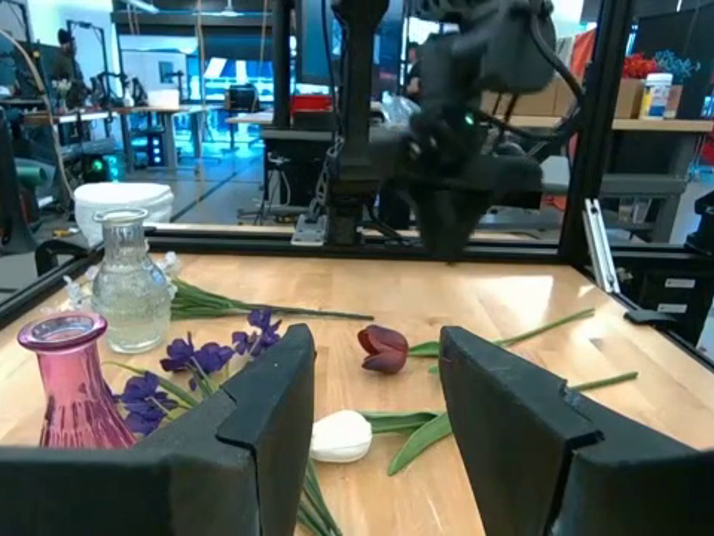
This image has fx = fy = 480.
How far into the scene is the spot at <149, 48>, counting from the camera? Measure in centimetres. It's about 480.4 cm away.
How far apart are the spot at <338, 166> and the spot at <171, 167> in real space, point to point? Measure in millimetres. About 4861 mm, straight-line.
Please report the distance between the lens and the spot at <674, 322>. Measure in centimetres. Roughly 55.7 cm from the viewpoint.
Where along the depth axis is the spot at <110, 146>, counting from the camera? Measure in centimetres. I'd estimate 468.7 cm.
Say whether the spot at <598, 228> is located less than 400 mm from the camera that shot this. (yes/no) No.
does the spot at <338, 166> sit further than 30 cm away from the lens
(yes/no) Yes.
